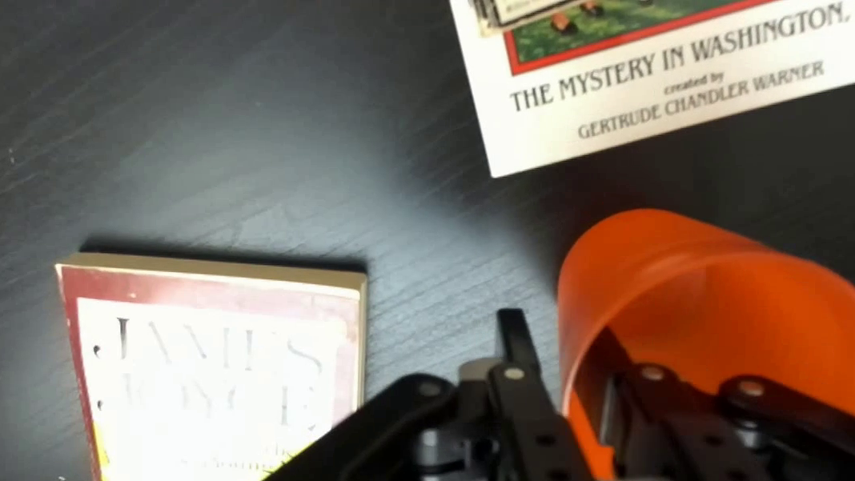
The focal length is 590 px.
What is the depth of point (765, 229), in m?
0.21
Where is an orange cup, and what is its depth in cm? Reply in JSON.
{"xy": [726, 320], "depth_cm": 20.5}
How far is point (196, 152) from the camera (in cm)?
20.4
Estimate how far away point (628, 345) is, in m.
0.22
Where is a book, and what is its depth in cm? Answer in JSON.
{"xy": [212, 385], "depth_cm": 21.9}
